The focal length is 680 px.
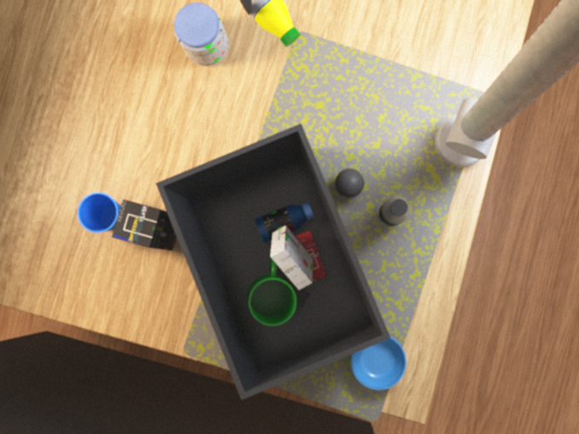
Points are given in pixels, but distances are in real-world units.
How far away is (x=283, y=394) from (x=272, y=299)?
97.6 centimetres

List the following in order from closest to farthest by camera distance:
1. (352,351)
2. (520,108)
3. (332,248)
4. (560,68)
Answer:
(560,68)
(520,108)
(352,351)
(332,248)

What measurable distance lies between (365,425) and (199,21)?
1366 millimetres

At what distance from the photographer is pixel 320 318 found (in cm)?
131.4

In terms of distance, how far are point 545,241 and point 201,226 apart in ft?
4.291

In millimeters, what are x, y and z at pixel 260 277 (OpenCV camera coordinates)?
(-53, 112, 1257)

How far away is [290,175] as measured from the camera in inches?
52.70

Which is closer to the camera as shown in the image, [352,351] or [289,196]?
[352,351]

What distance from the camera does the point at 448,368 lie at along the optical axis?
7.094 ft

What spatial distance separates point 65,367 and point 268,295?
0.797m

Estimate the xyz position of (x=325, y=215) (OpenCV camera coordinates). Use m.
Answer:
(0.070, -0.002, 1.329)

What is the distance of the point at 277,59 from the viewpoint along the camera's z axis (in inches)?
53.63

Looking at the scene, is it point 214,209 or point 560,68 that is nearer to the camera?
point 560,68

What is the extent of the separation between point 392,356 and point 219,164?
0.503 meters

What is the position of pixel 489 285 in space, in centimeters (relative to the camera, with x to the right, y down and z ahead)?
(64.5, 22.1, 217.6)

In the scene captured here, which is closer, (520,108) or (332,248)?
(520,108)

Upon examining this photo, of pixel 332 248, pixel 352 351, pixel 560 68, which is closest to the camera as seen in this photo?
pixel 560 68

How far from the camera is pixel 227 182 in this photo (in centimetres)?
132.4

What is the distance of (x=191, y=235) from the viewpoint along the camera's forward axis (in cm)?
120.8

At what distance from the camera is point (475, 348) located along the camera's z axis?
2.163 meters

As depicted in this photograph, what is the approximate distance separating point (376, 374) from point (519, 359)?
103.8 centimetres

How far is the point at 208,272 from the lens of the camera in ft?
4.029

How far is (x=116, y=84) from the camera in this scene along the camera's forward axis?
137.4 centimetres
